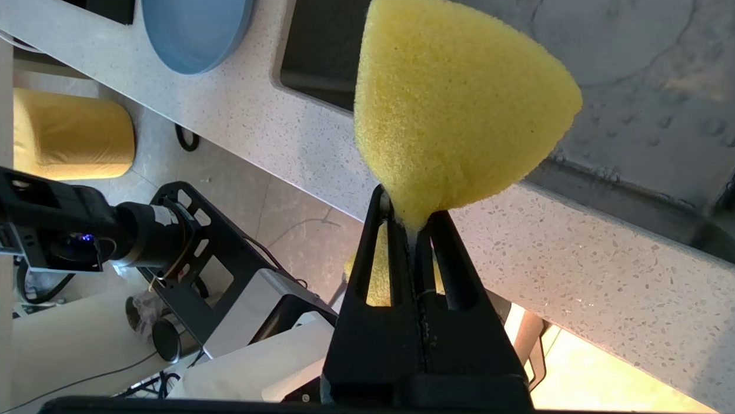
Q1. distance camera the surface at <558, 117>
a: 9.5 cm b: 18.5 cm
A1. a

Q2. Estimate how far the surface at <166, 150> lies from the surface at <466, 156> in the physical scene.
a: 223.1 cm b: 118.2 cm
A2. a

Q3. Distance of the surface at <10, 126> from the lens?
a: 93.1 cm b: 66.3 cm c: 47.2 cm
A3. a

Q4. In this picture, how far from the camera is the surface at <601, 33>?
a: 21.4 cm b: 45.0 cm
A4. b

